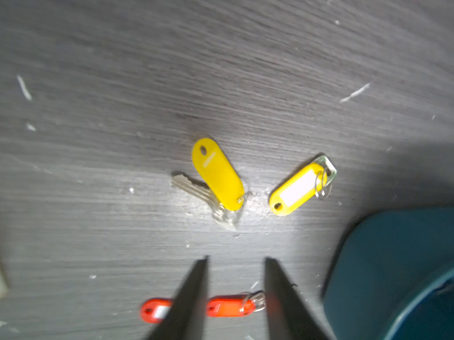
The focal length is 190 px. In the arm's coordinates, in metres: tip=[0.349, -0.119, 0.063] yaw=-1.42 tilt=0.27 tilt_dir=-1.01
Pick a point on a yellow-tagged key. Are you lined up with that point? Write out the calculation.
Yellow-tagged key: pixel (212, 164)
Going straight down, the gripper lands at: (215, 213)
Gap right in the image ≈ -0.001 m
Gap up in the image ≈ 0.038 m
Image right, in the arm's axes = (cos(yaw), sin(yaw)) = (cos(-1.42), sin(-1.42)) = (0.150, -0.989)
Image up, in the arm's axes = (-sin(yaw), cos(yaw)) = (0.989, 0.150)
Move = gap right × image right + gap up × image up = -0.001 × (0.150, -0.989) + 0.038 × (0.989, 0.150) = (0.037, 0.007) m
Target = tip + move = (0.349, -0.119) + (0.037, 0.007) = (0.386, -0.112) m
Length of the move = √(0.037² + 0.007²) = 0.038 m
Lined up (within 0.02 m)? 0.038 ≥ 0.02, so no
